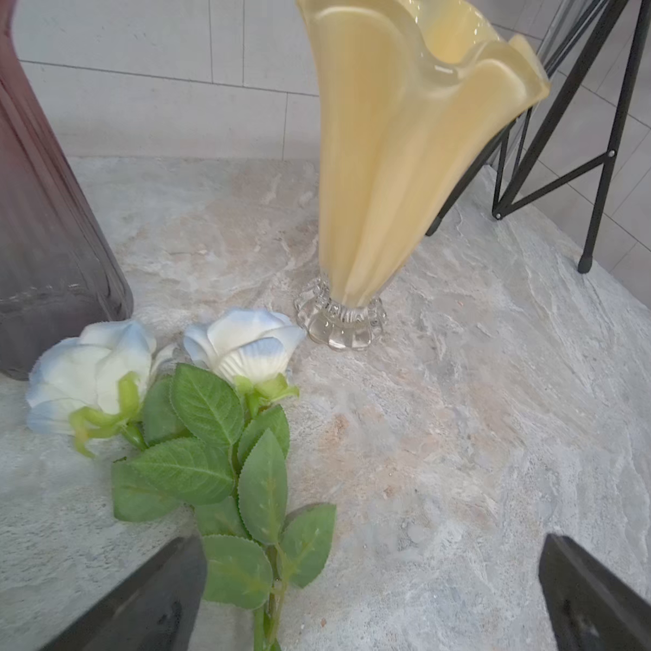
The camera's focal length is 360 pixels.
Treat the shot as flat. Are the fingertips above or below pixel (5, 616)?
above
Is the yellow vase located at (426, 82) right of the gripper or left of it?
right
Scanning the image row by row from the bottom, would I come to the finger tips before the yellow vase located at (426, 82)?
yes
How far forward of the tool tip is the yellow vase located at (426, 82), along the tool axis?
5.3 inches
